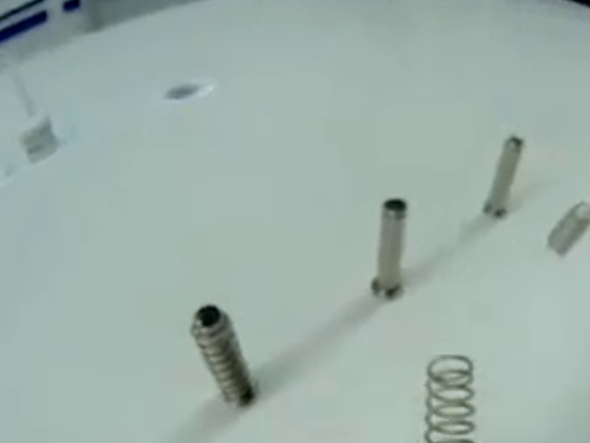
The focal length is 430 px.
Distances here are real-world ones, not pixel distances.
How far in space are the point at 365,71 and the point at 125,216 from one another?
318 millimetres

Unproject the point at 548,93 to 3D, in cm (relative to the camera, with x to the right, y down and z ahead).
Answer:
(30.1, -17.0, 44.8)

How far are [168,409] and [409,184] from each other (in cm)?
21.8

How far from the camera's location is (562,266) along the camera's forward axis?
0.227 meters

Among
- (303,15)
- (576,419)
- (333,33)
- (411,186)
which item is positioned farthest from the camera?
(303,15)

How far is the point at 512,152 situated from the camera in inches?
9.24

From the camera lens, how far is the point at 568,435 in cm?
14.6

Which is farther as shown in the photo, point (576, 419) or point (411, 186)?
point (411, 186)

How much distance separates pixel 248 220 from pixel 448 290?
135mm

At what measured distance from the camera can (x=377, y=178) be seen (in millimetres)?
308

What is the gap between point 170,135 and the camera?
383 mm

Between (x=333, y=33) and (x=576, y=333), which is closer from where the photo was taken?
(x=576, y=333)

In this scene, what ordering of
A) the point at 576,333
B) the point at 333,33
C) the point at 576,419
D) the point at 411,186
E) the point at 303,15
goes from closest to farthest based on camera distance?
the point at 576,419 < the point at 576,333 < the point at 411,186 < the point at 333,33 < the point at 303,15

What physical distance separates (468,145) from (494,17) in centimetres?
64.2

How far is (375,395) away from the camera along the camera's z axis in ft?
0.589

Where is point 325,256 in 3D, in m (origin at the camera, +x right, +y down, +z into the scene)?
(0.018, 0.020, 0.250)

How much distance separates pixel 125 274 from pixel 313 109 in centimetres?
23.4

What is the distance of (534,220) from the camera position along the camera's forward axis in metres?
0.262

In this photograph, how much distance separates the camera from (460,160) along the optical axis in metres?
0.323

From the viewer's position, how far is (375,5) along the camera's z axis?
0.808 metres

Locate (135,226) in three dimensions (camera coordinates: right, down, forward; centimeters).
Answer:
(-11.4, 0.1, 28.8)

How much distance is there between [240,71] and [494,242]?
37.3cm
